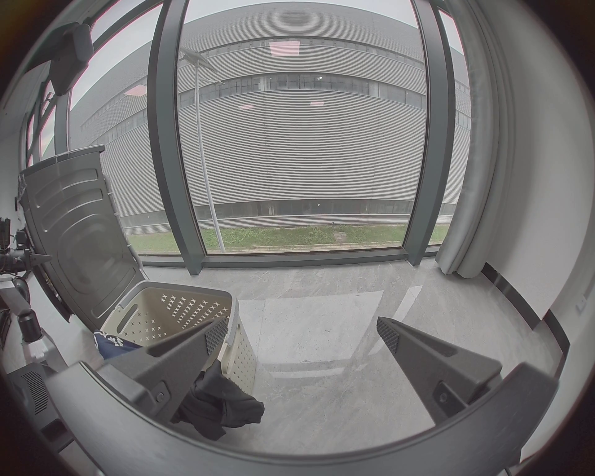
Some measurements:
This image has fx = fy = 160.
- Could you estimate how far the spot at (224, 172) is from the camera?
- 0.798 m
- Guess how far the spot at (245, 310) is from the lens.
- 0.719 m
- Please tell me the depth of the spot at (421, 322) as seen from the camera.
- 0.596 m
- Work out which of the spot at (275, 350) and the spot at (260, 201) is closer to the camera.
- The spot at (275, 350)
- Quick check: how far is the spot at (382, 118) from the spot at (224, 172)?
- 0.904 m
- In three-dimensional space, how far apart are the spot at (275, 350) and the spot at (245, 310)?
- 0.251 m
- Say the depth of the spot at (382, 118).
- 0.683 m
